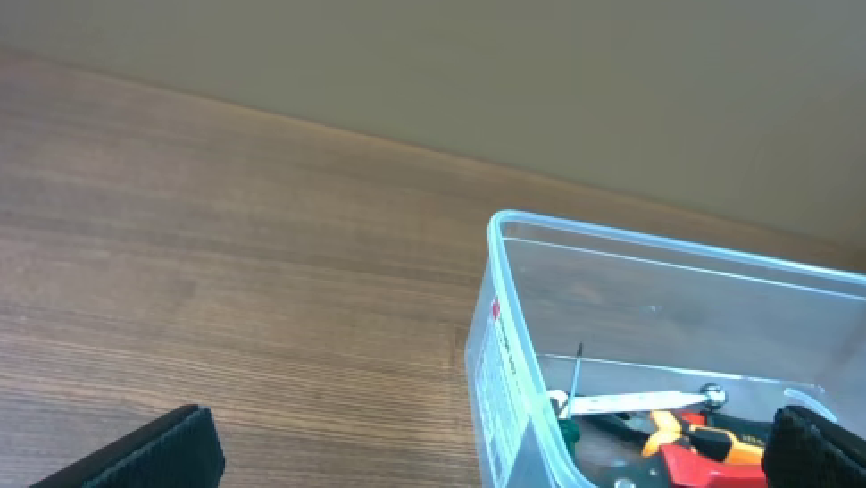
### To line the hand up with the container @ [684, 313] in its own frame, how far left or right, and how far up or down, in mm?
To center the container @ [684, 313] on the tool axis, the gripper moves 123 mm right and 146 mm down.

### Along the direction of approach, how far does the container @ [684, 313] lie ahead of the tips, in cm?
25 cm.

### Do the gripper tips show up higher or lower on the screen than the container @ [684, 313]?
The gripper tips are lower in the picture.

